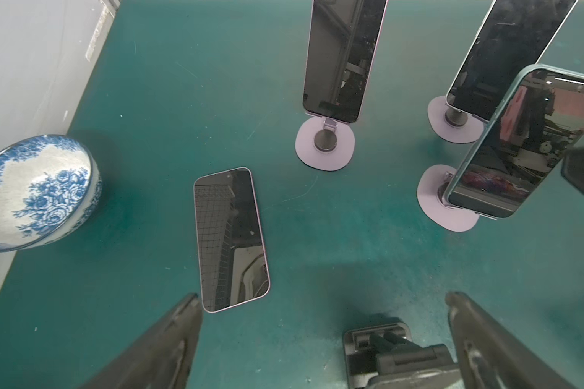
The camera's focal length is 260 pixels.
Operator: If the photo were flipped vertically, which side would the blue-and-white bowl at (29, 194) be on, left or right?
Robot: left
Operator: Suppose you trimmed away the left half of the picture. Would most of the blue-and-white bowl at (29, 194) remain?
Robot: no
